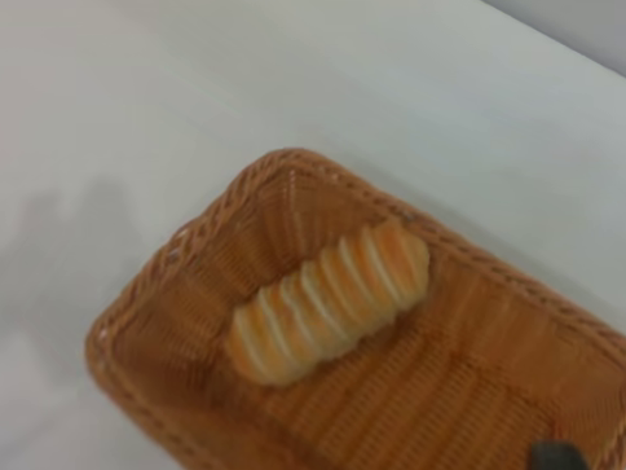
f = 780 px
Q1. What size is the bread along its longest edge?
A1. around 14.5 cm

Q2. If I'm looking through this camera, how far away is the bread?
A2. Depth: 48.4 cm.

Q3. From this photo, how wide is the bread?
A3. I'd say 6.3 cm.

